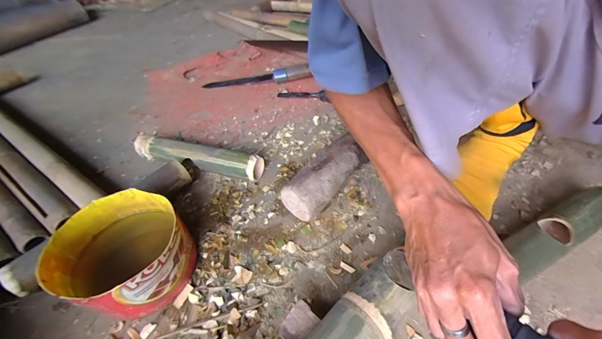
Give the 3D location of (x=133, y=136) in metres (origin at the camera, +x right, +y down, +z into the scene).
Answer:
(-0.404, -0.080, 0.645)

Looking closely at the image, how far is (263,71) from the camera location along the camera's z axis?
78.9 centimetres

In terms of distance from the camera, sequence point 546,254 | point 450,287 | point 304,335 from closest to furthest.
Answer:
point 450,287, point 304,335, point 546,254

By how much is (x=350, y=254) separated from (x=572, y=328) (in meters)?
0.26

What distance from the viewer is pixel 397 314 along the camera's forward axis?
27.8 centimetres

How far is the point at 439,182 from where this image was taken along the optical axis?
226 mm

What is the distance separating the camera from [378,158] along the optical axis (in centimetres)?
26.8

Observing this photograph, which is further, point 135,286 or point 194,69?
point 194,69

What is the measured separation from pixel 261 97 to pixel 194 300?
0.50m

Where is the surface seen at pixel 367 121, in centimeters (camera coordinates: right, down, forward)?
(7.0, -5.1, 28.2)

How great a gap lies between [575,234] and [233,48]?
2.997 ft

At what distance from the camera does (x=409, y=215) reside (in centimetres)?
23.5

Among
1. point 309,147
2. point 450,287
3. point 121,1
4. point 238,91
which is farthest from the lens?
point 121,1

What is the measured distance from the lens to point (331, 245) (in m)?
0.41

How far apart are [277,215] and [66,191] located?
1.235 ft

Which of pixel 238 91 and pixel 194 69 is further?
pixel 194 69

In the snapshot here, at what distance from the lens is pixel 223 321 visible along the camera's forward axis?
1.141ft

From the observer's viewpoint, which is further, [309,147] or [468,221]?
[309,147]

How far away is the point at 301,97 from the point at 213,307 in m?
0.51

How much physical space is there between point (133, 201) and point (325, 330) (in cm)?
32.9

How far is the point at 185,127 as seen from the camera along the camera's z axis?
634 mm

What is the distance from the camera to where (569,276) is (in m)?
0.36

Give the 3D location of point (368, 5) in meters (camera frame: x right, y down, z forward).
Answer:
(0.038, -0.093, 0.152)
